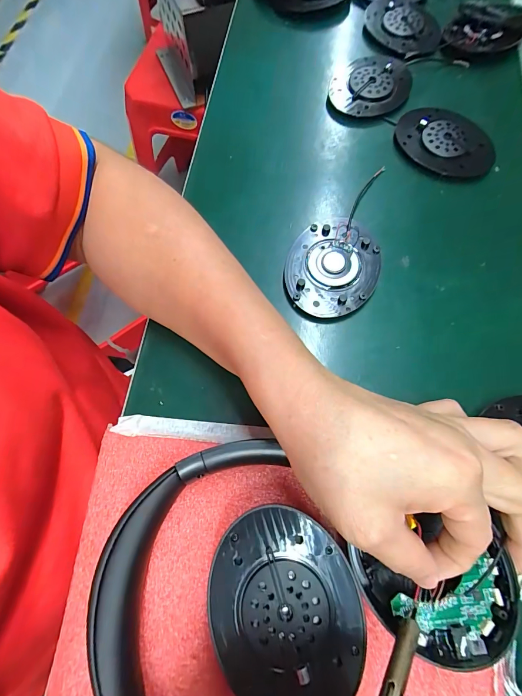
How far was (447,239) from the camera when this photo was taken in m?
0.269

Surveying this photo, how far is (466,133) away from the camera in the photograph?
0.290 m

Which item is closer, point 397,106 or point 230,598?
point 230,598

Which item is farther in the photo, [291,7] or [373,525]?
[291,7]

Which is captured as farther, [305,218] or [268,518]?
[305,218]

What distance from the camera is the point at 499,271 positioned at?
258 mm

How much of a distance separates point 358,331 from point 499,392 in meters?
0.099

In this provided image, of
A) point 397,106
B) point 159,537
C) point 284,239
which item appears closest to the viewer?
point 159,537

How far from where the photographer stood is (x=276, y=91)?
34.8 cm

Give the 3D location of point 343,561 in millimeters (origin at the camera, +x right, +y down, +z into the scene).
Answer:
(41, 106, 168)

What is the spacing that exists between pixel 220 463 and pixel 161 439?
0.154 ft

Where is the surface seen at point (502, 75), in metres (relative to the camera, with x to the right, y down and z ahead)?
(0.233, -0.262, 0.324)

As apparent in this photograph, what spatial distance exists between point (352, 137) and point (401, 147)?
0.044 metres

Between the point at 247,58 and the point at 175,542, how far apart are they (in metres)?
0.441

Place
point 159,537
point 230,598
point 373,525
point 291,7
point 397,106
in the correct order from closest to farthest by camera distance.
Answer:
point 373,525 → point 230,598 → point 159,537 → point 397,106 → point 291,7

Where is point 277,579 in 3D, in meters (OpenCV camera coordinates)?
(0.008, 0.113, 0.165)

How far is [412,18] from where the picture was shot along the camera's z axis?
0.339 meters

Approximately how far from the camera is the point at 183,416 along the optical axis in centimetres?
22.7

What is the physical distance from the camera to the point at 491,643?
0.161m

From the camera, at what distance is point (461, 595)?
170 millimetres

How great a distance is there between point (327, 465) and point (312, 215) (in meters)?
0.203

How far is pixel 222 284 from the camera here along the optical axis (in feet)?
0.602

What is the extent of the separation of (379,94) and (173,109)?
0.551m
